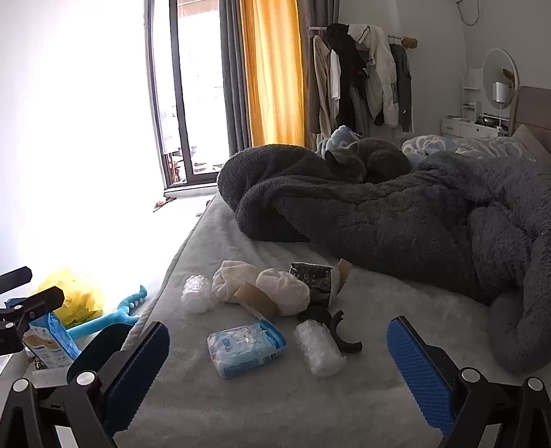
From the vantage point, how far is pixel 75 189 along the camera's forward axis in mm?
1172

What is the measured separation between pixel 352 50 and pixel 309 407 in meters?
2.042

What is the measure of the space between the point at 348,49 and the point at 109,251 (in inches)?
82.64

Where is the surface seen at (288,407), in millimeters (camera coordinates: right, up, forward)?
(12, -162, 199)

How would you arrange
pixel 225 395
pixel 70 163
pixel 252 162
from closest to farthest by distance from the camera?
pixel 225 395 < pixel 252 162 < pixel 70 163

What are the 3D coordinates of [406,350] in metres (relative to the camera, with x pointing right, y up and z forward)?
(0.051, -0.048, 0.086)

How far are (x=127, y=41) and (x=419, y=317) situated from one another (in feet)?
8.136

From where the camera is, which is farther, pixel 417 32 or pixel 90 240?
pixel 417 32

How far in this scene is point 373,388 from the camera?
0.686ft

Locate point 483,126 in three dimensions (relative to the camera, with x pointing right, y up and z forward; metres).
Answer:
(1.613, 0.797, 1.522)

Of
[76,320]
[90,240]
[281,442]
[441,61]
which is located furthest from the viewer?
[441,61]

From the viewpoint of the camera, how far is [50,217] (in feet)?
3.159

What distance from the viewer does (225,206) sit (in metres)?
0.726

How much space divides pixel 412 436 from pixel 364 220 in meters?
0.338

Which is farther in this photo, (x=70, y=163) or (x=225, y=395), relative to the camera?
(x=70, y=163)

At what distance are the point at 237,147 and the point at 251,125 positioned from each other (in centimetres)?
21.5

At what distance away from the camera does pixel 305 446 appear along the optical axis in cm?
16.1

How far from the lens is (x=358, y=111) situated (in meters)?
1.819

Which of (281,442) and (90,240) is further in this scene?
(90,240)

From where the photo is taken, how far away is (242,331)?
0.885 feet

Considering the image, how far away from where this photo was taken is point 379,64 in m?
1.665

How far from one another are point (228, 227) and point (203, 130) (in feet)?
6.803

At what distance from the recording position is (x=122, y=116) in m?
1.652
